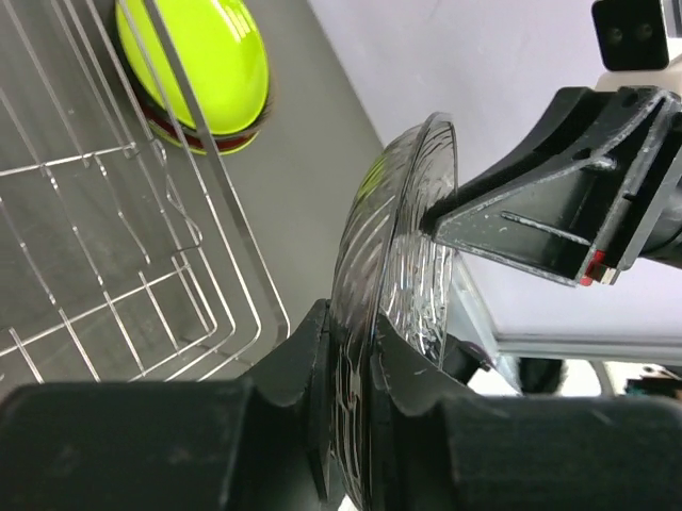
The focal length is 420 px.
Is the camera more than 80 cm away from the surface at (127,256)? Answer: No.
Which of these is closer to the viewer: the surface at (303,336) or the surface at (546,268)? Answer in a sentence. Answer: The surface at (303,336) is the nearer one.
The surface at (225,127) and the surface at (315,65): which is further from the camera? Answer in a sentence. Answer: I'd go with the surface at (315,65).
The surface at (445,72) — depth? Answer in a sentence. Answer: I'd say 55.5 cm.
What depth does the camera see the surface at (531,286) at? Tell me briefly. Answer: Looks like 70.2 cm.
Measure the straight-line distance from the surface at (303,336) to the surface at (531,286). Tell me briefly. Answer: Approximately 67.9 cm.
